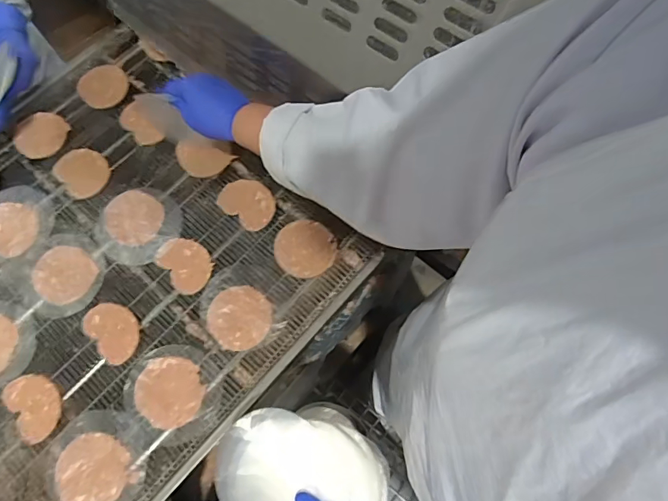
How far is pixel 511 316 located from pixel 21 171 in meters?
0.761

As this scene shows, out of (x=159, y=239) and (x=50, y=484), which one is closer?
(x=50, y=484)

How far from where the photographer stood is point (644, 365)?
0.173 meters

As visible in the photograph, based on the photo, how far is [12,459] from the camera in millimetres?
534

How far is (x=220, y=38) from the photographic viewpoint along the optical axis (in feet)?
1.942

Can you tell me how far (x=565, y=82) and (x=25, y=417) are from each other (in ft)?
2.175

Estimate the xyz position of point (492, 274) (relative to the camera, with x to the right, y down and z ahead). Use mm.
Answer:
(84, 13, 252)

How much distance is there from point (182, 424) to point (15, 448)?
0.205 meters

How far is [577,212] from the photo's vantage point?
0.695 feet

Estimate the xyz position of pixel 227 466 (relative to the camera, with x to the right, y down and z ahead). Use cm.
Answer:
(-11.2, 22.6, 47.3)

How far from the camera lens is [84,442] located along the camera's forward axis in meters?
0.544

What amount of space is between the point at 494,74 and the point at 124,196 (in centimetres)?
56.4

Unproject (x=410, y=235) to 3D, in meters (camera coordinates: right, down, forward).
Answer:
(0.067, -0.013, 0.419)

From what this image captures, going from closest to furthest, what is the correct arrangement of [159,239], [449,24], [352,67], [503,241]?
[503,241], [449,24], [352,67], [159,239]

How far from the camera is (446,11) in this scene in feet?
1.368

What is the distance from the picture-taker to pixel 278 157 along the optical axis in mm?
513

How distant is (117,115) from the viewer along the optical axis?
72.8cm

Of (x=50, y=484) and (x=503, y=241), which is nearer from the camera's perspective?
(x=503, y=241)

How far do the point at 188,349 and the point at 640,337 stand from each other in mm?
529

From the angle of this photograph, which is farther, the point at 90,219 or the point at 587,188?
the point at 90,219

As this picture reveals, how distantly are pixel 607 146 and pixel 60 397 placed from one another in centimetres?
63.5

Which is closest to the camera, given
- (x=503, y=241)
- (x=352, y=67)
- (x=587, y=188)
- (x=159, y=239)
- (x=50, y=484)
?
(x=587, y=188)

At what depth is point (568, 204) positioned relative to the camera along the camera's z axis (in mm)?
216
